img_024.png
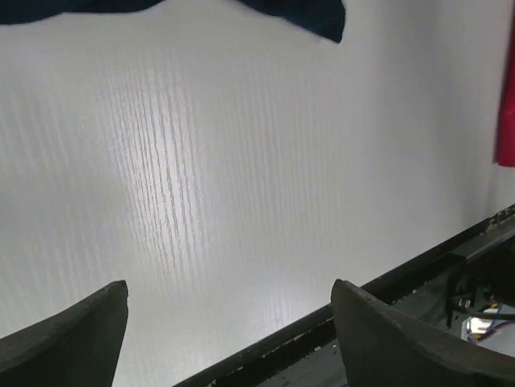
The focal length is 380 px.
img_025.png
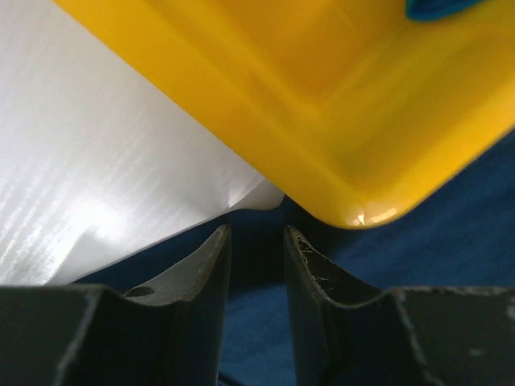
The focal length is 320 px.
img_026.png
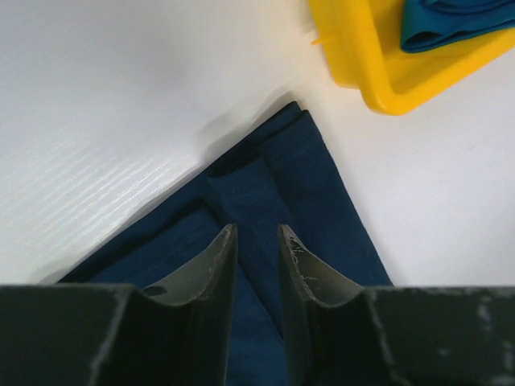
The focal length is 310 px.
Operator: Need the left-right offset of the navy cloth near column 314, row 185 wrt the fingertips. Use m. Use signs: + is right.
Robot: 0.043
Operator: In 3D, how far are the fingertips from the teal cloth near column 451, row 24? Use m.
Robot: 0.186
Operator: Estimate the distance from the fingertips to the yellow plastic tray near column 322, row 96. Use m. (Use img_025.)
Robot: 0.068
